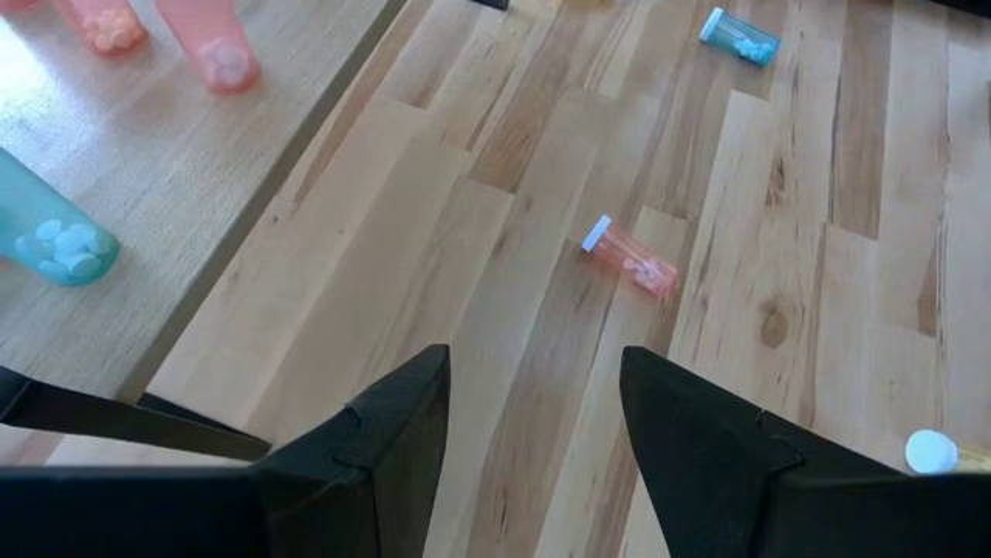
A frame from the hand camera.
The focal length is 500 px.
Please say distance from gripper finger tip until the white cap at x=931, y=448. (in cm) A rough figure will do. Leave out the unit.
32
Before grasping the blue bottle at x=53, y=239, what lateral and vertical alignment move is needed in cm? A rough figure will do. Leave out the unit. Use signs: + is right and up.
(-15, +2)
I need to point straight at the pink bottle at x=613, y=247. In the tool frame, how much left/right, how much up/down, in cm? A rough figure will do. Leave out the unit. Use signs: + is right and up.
(+7, -4)
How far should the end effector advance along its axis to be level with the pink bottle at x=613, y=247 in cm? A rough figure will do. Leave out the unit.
23
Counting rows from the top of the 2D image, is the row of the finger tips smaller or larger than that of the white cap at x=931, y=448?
smaller
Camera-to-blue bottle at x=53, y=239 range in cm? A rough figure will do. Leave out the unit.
15
